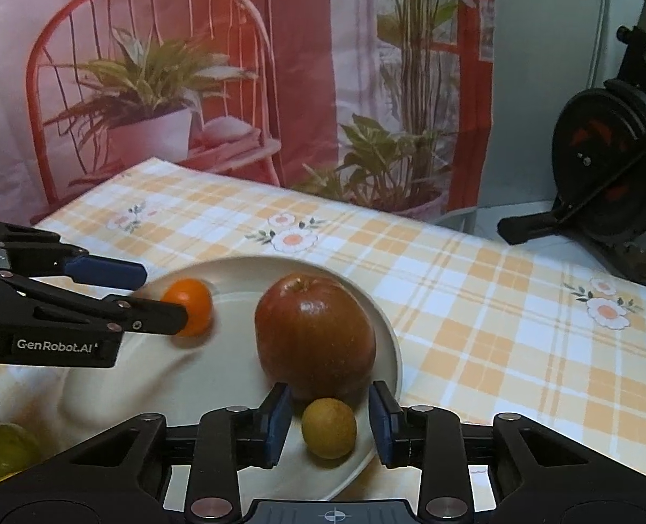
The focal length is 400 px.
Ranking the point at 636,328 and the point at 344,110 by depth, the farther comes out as the point at 344,110.
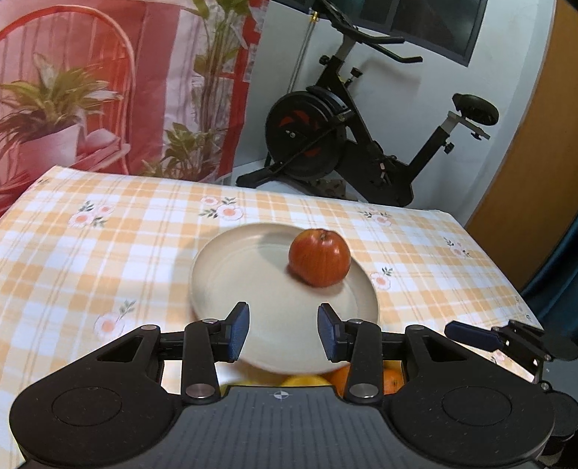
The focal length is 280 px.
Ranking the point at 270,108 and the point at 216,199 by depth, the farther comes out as the point at 270,108.
